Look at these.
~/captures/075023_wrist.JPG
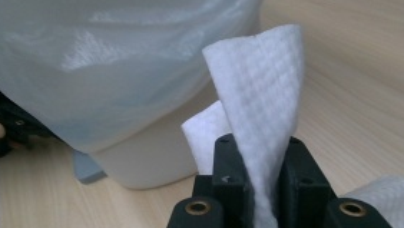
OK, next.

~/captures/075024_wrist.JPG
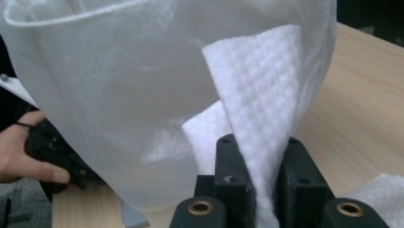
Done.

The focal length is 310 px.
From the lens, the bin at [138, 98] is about nineteen centimetres away.
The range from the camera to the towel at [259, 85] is nine centimetres.
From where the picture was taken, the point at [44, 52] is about eighteen centimetres away.
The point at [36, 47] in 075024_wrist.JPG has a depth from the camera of nineteen centimetres.
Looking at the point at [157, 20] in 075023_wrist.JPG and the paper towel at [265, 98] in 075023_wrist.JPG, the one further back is the point at [157, 20] in 075023_wrist.JPG.
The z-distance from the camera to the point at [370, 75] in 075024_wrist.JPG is forty-seven centimetres.
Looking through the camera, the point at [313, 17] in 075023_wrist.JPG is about forty-four centimetres away.
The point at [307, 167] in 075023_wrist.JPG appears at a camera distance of eight centimetres.
